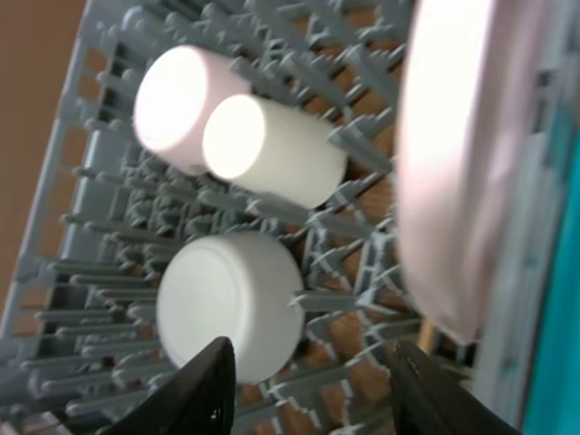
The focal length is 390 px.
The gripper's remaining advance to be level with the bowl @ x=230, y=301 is 0.138 metres.
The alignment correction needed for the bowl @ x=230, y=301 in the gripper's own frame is 0.054 metres left and 0.086 metres down.
